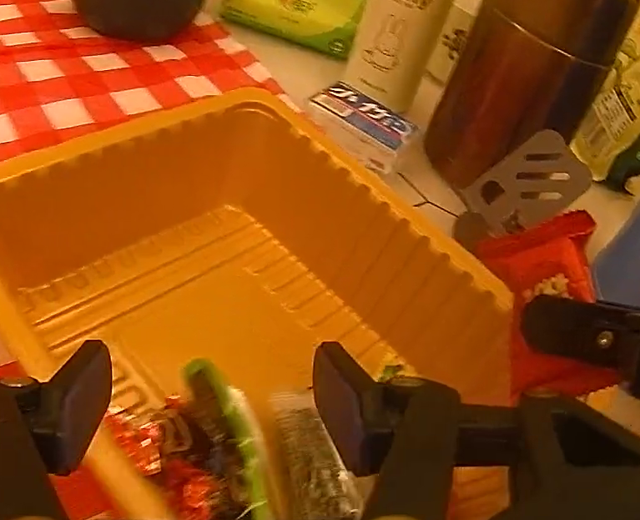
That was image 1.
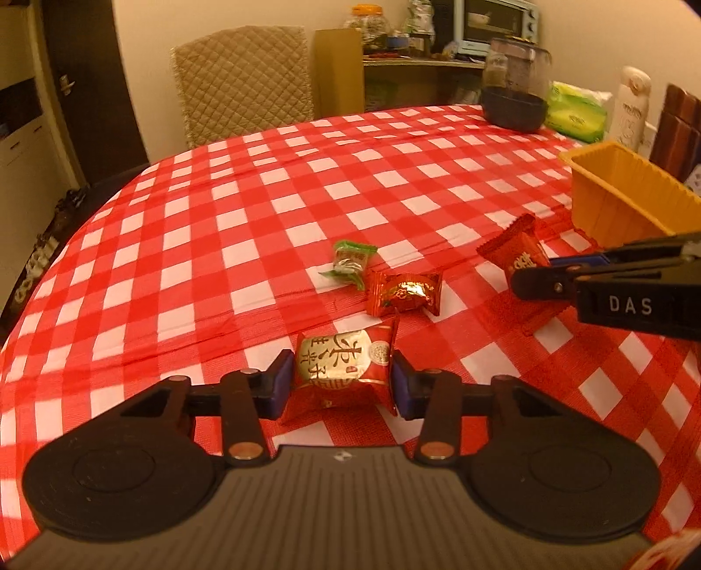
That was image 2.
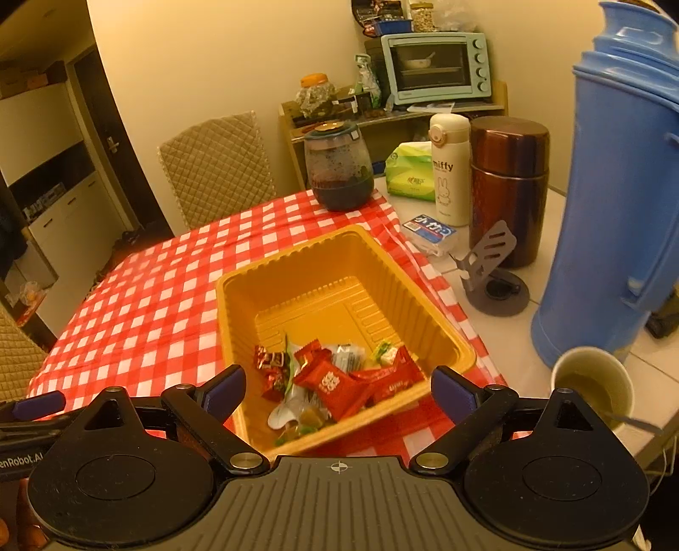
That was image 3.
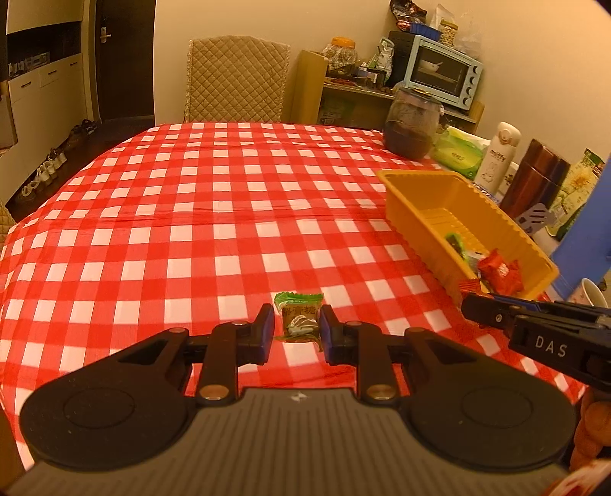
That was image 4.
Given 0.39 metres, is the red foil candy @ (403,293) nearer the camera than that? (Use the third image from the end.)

yes

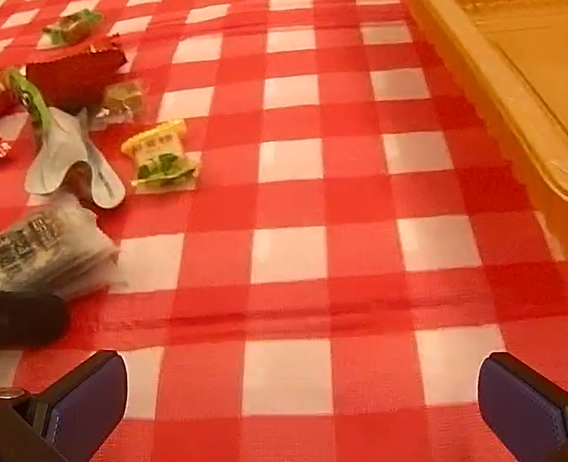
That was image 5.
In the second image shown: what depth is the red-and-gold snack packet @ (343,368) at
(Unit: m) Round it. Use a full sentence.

The range from the camera to the red-and-gold snack packet @ (343,368) is 0.14 metres.

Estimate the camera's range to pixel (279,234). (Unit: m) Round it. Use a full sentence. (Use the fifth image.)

The distance between the lens and pixel (279,234) is 0.24 metres.

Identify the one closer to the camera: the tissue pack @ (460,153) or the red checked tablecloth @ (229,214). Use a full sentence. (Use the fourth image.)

For the tissue pack @ (460,153) versus the red checked tablecloth @ (229,214), closer to the camera is the red checked tablecloth.

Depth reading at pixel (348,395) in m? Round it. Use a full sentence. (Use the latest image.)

Pixel (348,395) appears at a camera distance of 0.18 metres.

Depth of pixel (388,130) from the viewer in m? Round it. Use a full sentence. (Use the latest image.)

The range from the camera to pixel (388,130) is 0.28 metres.

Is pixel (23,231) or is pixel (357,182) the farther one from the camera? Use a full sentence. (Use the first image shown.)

Seen from the camera, of pixel (23,231) and pixel (357,182) the further one is pixel (357,182).

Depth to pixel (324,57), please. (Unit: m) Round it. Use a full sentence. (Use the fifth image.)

In camera coordinates, pixel (324,57) has a depth of 0.33 metres.

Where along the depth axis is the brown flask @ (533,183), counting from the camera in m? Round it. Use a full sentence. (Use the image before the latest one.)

Along the camera's viewing axis, the brown flask @ (533,183) is 0.43 metres out.

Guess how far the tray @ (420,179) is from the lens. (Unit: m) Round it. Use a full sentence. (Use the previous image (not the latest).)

The tray @ (420,179) has a depth from the camera of 0.43 metres.

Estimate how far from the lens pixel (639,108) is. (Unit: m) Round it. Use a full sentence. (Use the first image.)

Pixel (639,108) lies at roughly 0.52 metres from the camera.

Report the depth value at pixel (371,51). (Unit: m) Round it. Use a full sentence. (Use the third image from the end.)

The image puts pixel (371,51) at a depth of 1.01 metres.

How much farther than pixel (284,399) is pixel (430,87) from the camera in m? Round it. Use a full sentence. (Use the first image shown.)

The distance from the camera to pixel (430,87) exceeds that to pixel (284,399) by 0.30 metres.

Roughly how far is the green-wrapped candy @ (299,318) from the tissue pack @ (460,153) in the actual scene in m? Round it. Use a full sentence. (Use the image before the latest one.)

The actual distance between the green-wrapped candy @ (299,318) and the tissue pack @ (460,153) is close to 0.70 metres.

